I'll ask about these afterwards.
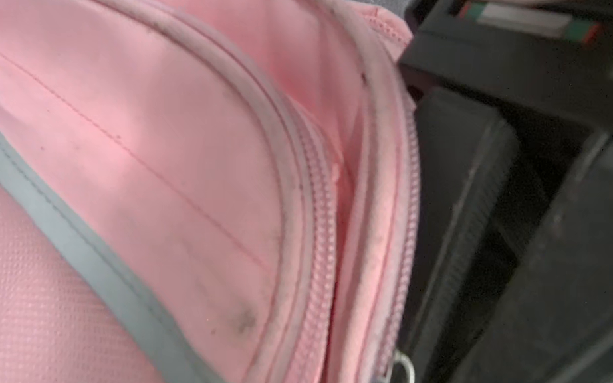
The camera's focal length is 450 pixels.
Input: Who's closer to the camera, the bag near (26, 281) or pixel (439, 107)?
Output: pixel (439, 107)
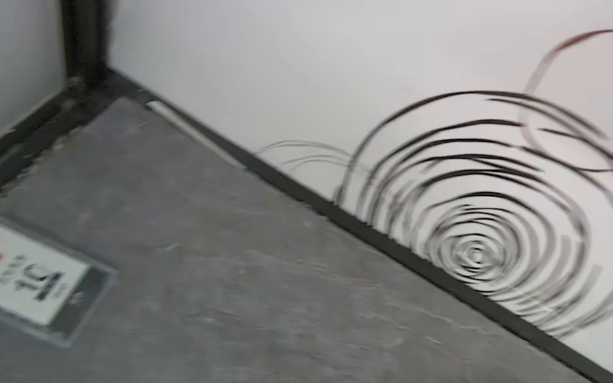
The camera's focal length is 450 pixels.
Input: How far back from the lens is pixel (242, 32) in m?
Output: ~0.416 m
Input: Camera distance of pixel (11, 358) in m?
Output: ~0.299 m
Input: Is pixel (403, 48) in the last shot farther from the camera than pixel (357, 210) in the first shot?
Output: yep
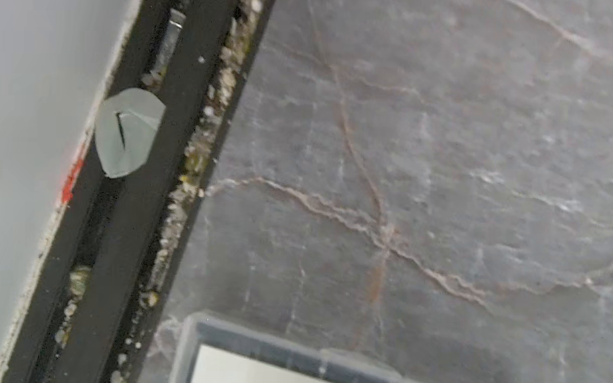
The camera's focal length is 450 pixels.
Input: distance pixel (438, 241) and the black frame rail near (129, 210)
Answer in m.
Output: ~0.097 m
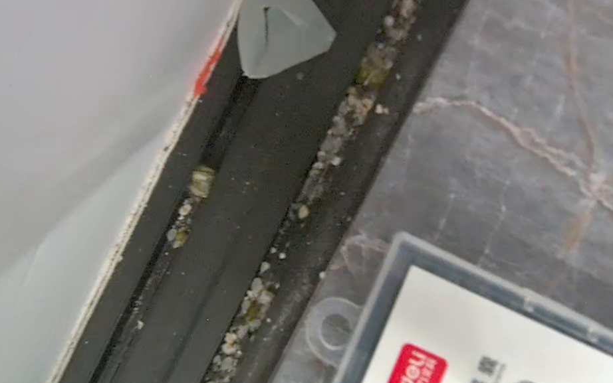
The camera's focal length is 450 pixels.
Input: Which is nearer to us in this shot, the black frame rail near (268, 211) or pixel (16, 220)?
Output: pixel (16, 220)
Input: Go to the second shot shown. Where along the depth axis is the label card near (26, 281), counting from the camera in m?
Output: ~0.316 m
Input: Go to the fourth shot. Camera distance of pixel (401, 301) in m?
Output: ~0.104 m
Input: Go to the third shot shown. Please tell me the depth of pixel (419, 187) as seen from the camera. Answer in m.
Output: ~0.119 m
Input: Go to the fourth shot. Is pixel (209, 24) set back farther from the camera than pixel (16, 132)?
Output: yep
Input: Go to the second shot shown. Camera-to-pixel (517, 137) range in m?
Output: ~0.374 m
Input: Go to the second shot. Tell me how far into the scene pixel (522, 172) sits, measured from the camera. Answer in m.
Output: ~0.391 m
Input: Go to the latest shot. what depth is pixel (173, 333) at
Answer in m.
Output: ~0.166 m
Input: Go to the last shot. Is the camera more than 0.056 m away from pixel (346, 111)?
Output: yep
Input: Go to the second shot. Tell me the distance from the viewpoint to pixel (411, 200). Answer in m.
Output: ~0.454 m
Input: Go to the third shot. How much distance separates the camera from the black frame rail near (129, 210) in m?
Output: ~0.149 m
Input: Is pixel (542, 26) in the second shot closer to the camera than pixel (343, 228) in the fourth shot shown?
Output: nope
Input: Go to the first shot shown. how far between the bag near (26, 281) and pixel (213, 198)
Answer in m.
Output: ~0.072 m
